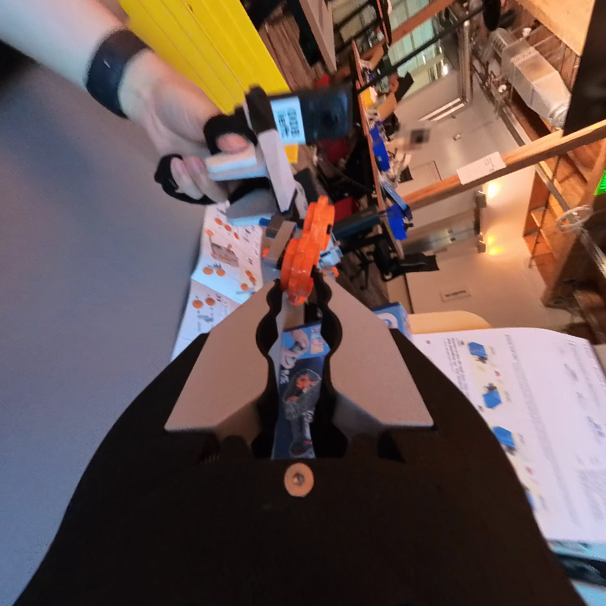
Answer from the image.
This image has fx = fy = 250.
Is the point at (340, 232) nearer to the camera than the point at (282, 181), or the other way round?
the point at (282, 181)
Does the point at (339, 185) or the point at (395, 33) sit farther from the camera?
the point at (395, 33)
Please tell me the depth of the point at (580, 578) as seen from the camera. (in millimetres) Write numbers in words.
seven hundred fifty-nine millimetres
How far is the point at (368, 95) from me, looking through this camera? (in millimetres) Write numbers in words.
three thousand two hundred seventy millimetres
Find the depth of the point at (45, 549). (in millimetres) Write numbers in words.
one hundred eighty-one millimetres
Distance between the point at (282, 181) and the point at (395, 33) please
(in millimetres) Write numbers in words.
seven thousand one hundred forty millimetres
